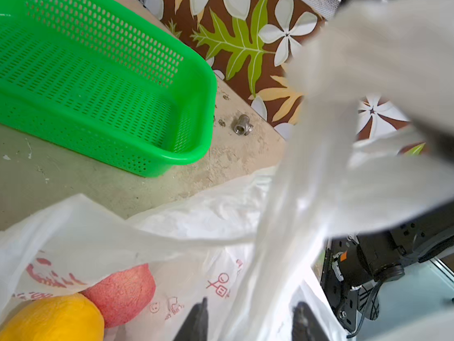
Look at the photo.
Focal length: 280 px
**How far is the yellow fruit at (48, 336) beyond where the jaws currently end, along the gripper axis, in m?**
0.062m

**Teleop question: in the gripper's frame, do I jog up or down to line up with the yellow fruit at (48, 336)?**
down

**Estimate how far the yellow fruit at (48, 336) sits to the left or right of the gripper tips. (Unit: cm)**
14.8cm to the left

